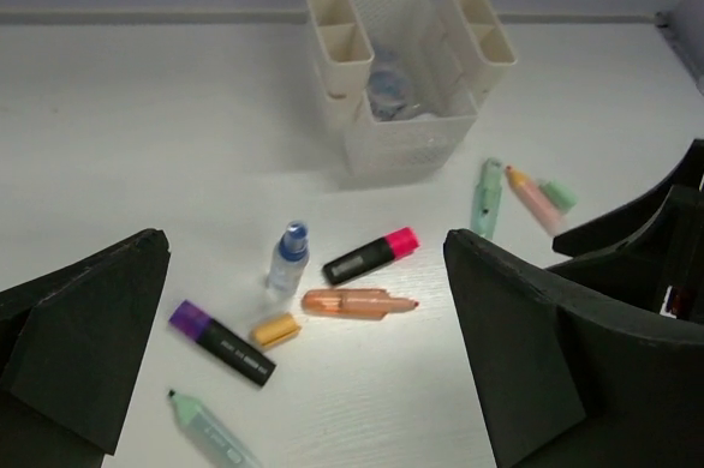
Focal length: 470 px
- lateral correction for the yellow cap at pixel column 280, row 329: Left.
- forward distance from fingertips along the gripper's axis to the yellow cap at pixel column 280, row 329: 0.087 m.
- the black marker at pixel column 203, row 329 left-right relation to gripper: Left.
- fingers to the black marker at pixel column 203, row 329 forward along the tool axis: 0.084 m.
- required lateral move for the mint green marker at pixel column 206, row 431: Left.
- hand lateral shift for the pink-black marker at pixel column 400, row 243: Right by 0.088 m.
- fingers to the orange marker at pixel column 365, row 303 forward along the tool axis: 0.119 m.
